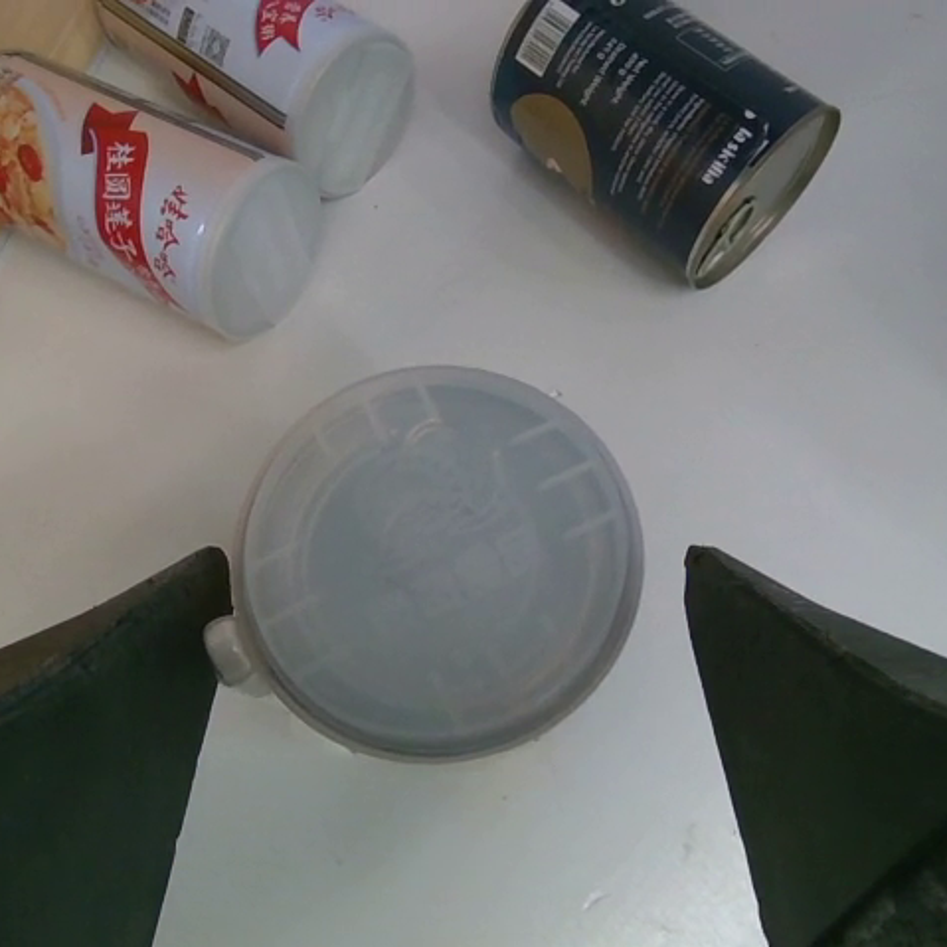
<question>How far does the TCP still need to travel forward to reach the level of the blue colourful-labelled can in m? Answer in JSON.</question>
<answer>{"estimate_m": 0.173}</answer>
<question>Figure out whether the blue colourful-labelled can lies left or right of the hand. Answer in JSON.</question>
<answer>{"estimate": "right"}</answer>
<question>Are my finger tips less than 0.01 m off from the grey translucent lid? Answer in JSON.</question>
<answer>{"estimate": false}</answer>
